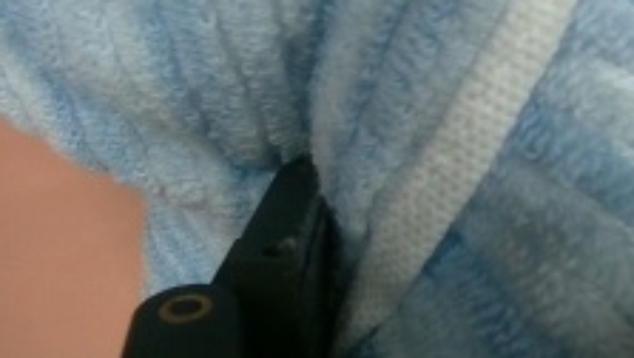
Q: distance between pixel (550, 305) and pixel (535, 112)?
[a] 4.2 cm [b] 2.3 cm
[b] 2.3 cm
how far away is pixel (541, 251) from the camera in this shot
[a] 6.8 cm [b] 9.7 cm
[a] 6.8 cm
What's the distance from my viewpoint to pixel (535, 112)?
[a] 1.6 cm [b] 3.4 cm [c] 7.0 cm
[c] 7.0 cm
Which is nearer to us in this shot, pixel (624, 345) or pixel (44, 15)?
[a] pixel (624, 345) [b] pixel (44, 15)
[a] pixel (624, 345)
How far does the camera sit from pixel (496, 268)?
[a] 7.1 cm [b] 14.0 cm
[a] 7.1 cm
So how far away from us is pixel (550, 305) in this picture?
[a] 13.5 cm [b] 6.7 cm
[b] 6.7 cm
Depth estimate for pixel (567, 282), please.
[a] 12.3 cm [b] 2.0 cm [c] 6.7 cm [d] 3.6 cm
[c] 6.7 cm
